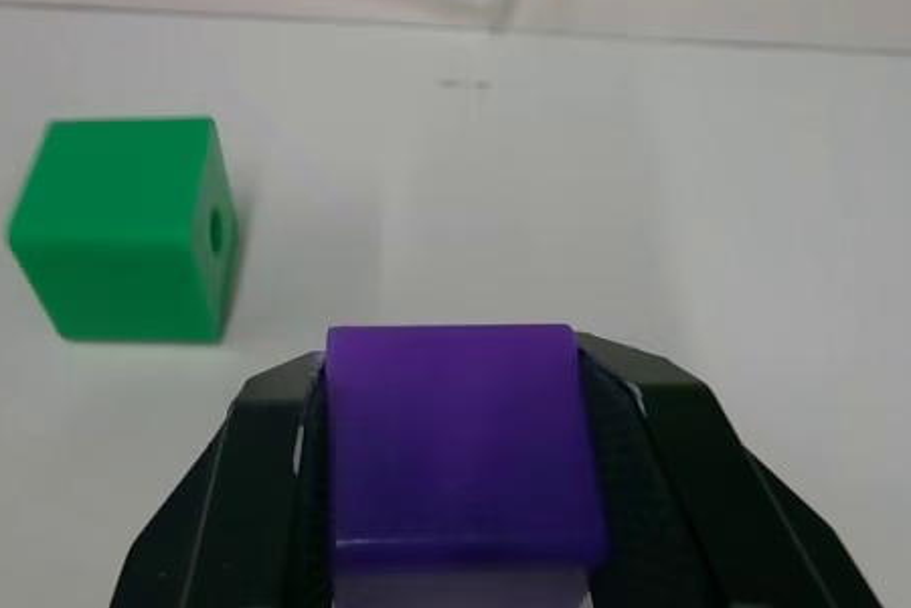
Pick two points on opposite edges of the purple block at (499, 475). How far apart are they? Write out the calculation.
Physical size: about 2.7 cm
Opposite edges: (331, 481), (598, 472)
Size in the image = sqrt((598 - 331)^2 + (481 - 472)^2) = 267 px
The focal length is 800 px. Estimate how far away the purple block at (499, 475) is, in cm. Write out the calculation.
Depth = focal length * physical size / size in the image = 800 * 2.7 / 267 = 8.1 cm
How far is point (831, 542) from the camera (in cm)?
6.3
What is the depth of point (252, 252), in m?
0.158
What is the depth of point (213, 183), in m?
0.135
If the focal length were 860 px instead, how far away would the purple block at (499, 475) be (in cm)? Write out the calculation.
Depth = focal length * physical size / size in the image = 860 * 2.7 / 267 = 8.7 cm
